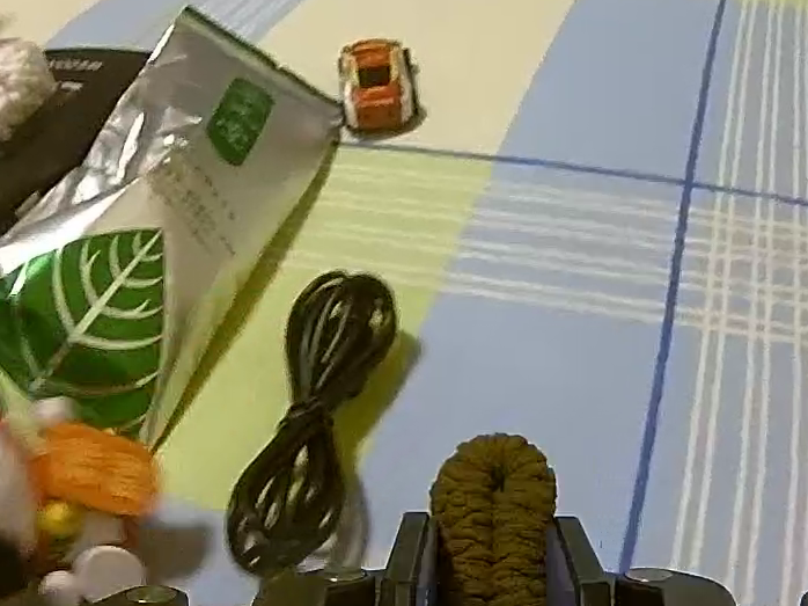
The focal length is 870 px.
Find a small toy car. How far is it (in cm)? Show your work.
Position in the image: (377, 70)
Edge pixels: (341, 91), (414, 80)
Size in the image = √((414 - 341)² + (91 - 80)²) = 74 px
Real size ≈ 3.1 cm
Depth = focal length · real size / size in the image = 870 · 3.1 / 74 = 36.4 cm
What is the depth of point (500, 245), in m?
0.301
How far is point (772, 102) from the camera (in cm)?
36.0
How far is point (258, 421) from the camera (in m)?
0.250
